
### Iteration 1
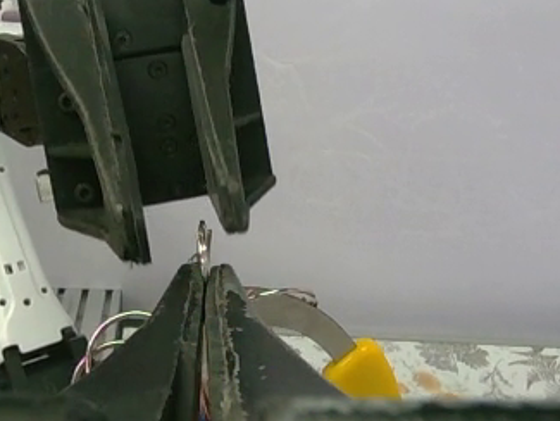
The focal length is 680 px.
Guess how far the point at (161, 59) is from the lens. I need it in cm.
It's roughly 21.3 centimeters from the lens.
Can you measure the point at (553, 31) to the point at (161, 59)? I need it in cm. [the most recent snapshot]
67.6 centimeters or so.
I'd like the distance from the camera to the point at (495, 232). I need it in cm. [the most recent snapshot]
That's 88.4 centimeters.

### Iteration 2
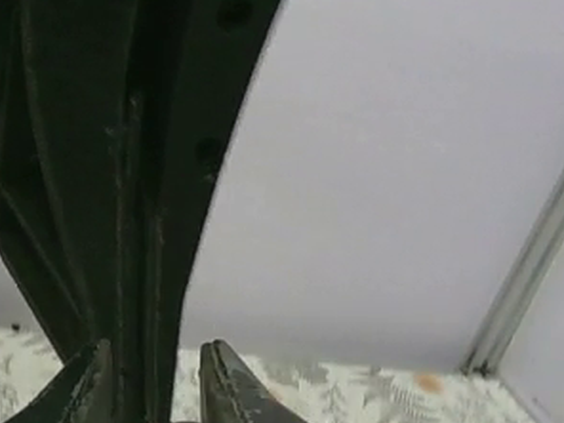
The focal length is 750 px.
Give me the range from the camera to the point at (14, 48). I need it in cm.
Estimated at 15.2 centimeters.
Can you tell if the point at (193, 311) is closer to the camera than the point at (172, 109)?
Nope
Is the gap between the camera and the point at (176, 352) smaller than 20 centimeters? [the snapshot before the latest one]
Yep
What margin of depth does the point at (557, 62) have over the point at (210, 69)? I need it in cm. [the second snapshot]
76.0 centimeters, approximately.
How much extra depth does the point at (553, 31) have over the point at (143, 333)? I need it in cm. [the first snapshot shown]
67.5 centimeters more distance.
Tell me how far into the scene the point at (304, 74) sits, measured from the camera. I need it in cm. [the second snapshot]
Approximately 82.7 centimeters.
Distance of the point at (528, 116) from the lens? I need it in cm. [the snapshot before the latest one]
Maybe 81.9 centimeters.
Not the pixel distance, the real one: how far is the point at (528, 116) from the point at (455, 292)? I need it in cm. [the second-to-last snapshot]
About 24.7 centimeters.
